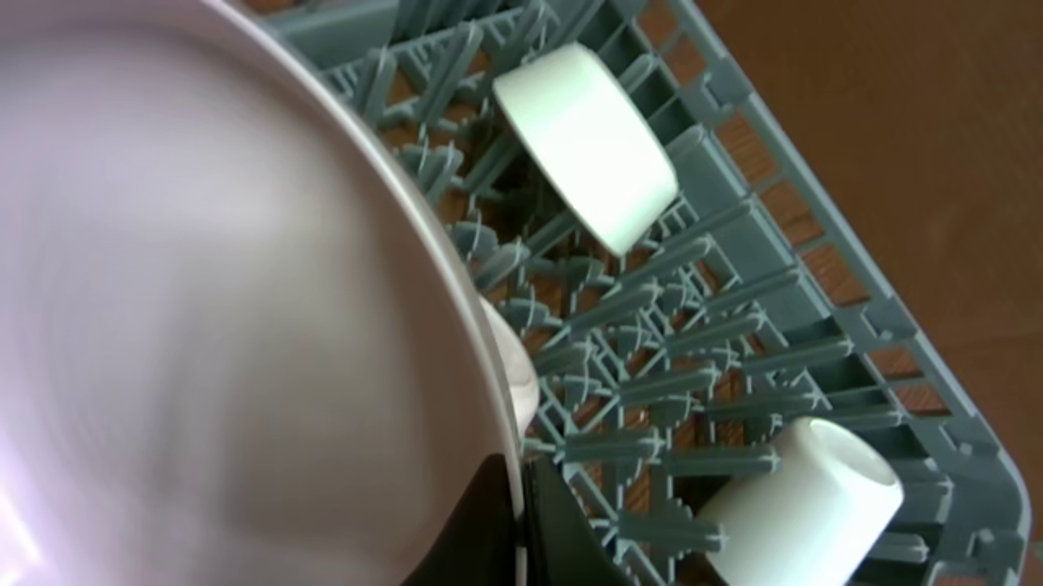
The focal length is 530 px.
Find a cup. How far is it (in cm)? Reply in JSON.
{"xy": [571, 111], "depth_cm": 24.5}
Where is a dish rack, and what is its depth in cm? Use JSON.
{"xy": [711, 336], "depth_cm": 32.0}
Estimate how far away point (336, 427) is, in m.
0.124
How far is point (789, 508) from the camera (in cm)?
26.0
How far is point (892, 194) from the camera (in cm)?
44.8
